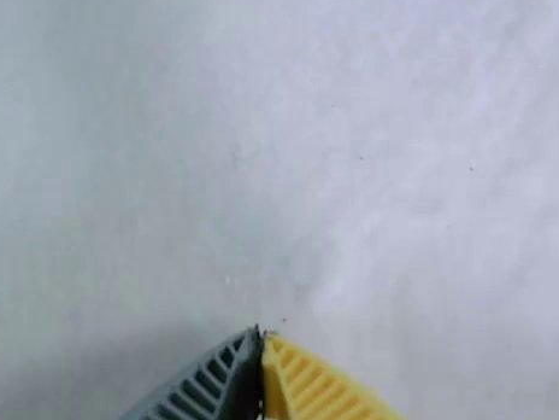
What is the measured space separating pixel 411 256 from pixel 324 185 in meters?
0.031

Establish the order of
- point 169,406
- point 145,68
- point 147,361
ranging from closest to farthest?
point 169,406 < point 147,361 < point 145,68

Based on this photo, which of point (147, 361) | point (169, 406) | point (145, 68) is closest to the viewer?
point (169, 406)

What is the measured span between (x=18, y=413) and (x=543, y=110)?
0.541 feet

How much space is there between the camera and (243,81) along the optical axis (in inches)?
6.34

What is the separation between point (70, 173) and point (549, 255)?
134 millimetres

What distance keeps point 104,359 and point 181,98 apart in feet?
0.248

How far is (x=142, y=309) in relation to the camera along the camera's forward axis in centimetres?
14.6

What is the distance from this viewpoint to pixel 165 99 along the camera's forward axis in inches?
6.32

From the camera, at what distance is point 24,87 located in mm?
163

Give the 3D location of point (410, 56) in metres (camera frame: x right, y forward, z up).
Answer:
(0.038, 0.161, 0.045)

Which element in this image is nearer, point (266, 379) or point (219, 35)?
point (266, 379)

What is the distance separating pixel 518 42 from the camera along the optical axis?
0.161 m

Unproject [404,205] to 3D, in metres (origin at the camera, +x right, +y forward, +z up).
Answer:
(0.035, 0.150, 0.001)

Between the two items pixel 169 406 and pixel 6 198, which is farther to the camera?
pixel 6 198

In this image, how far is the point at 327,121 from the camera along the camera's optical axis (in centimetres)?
15.7

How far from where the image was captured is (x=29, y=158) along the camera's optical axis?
157 millimetres

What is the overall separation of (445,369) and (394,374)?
13mm

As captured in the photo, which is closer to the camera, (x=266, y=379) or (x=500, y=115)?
(x=266, y=379)

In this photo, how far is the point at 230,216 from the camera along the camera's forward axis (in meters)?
0.151

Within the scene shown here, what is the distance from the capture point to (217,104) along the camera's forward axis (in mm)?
160

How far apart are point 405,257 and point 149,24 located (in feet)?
0.333

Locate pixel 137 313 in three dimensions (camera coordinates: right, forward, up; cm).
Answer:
(-3.8, 14.6, -2.8)
